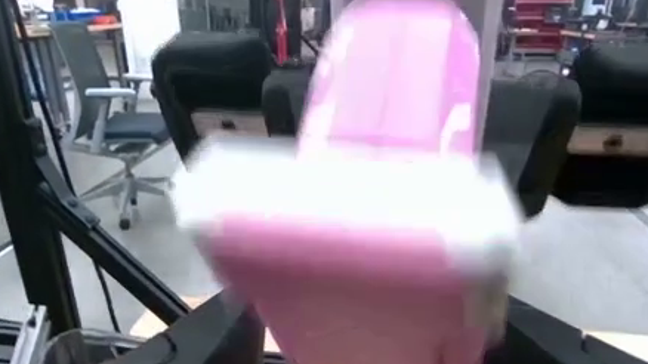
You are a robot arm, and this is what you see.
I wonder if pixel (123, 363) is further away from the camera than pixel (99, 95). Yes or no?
No.
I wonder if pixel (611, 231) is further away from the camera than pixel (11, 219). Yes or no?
Yes.
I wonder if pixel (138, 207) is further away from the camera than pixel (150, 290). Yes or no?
Yes.
